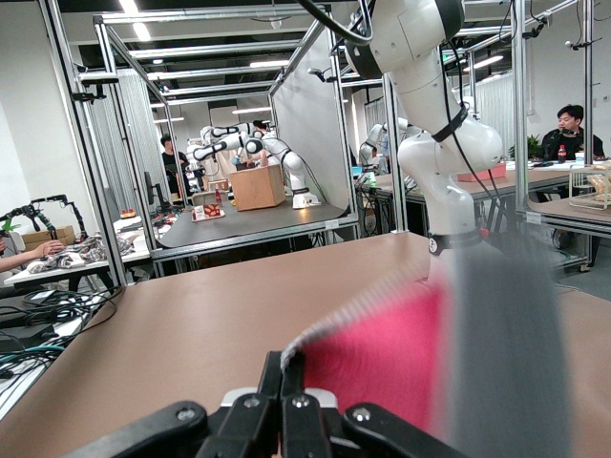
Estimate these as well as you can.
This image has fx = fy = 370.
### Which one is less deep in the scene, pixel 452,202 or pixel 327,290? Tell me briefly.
Pixel 452,202.

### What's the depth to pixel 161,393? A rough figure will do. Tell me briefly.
The depth is 0.67 m.

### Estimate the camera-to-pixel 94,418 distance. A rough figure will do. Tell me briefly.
Somewhere near 0.63 m.

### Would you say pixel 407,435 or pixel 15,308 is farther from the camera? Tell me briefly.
My answer is pixel 15,308.

